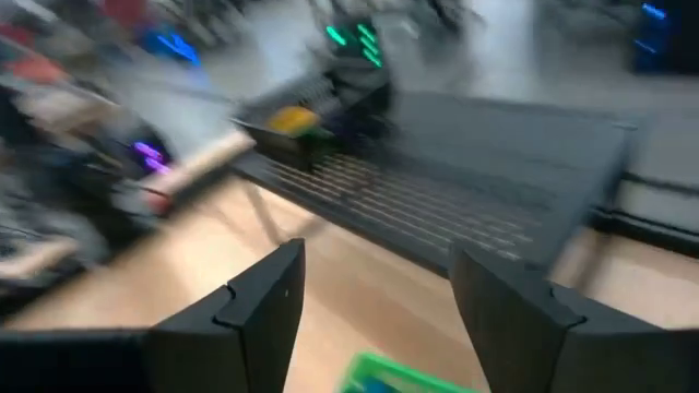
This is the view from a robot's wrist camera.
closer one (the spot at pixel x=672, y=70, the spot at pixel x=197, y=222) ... The spot at pixel x=197, y=222.
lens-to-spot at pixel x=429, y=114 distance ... 36 centimetres.
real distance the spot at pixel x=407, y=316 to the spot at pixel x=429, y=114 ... 20 centimetres.
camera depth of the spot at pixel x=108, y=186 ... 53 centimetres.
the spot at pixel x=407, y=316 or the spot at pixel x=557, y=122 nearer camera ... The spot at pixel x=557, y=122.
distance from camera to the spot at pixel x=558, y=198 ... 22 centimetres.
